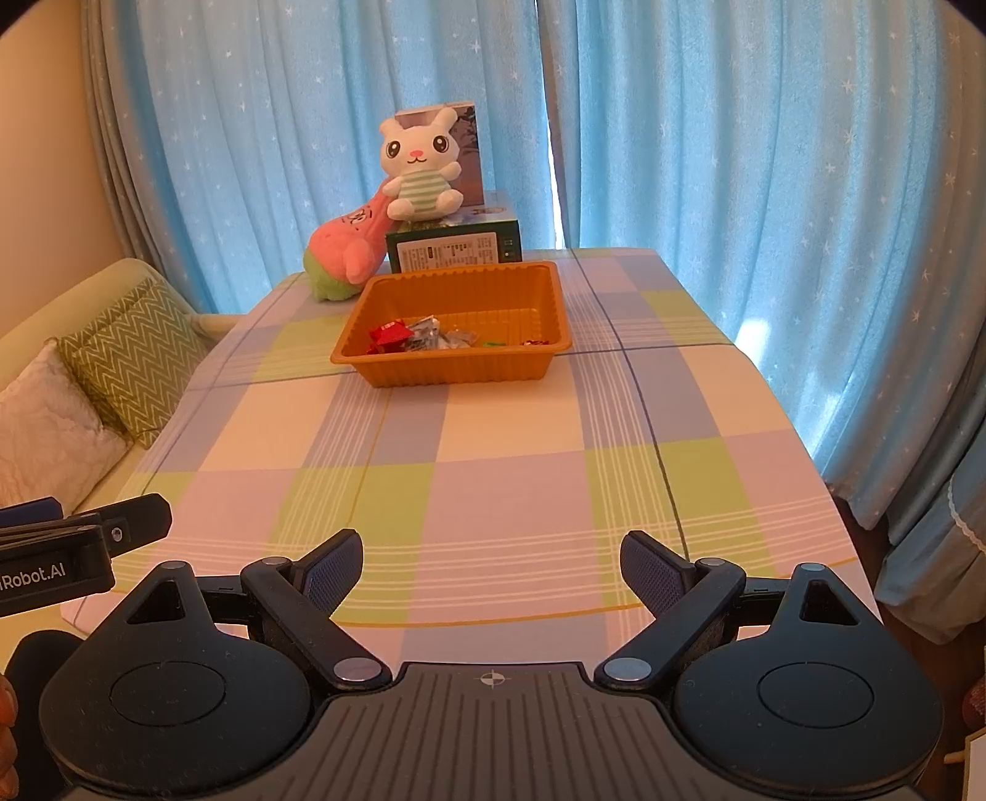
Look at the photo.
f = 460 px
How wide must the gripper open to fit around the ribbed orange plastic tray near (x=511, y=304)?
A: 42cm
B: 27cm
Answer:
B
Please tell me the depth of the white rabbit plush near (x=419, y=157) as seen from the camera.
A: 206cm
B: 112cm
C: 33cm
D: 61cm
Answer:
D
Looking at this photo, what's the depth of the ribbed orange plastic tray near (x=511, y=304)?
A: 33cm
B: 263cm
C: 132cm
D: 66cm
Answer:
D
